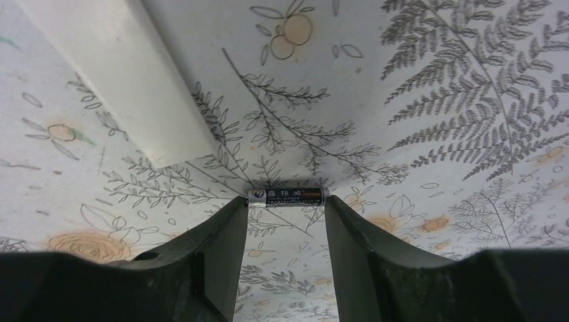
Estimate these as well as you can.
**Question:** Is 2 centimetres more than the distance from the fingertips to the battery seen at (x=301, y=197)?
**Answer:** yes

